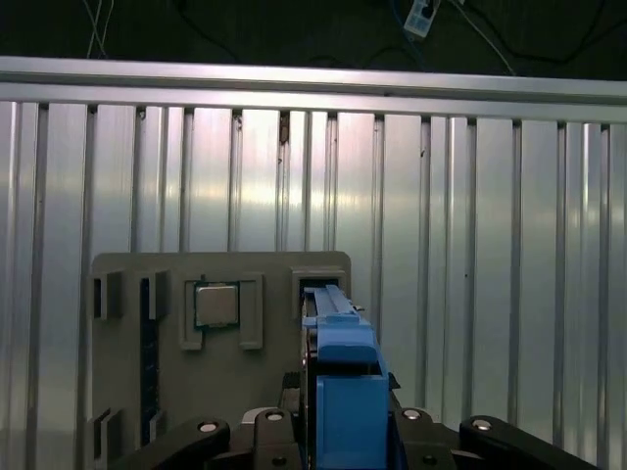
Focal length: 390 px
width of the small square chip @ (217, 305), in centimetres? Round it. 3 centimetres
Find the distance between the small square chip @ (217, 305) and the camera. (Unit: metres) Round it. 0.30 metres
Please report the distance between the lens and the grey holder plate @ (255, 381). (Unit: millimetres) 311 millimetres
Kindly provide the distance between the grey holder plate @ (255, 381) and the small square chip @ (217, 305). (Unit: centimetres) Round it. 7 centimetres
